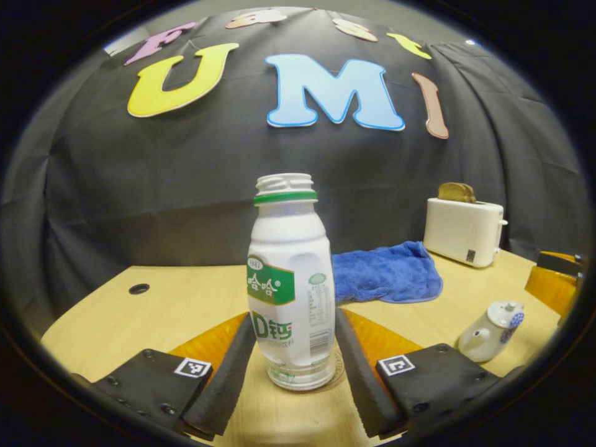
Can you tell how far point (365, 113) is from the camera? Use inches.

17.8

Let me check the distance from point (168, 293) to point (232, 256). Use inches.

7.8

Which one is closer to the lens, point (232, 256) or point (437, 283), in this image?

point (437, 283)

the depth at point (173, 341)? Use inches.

7.8

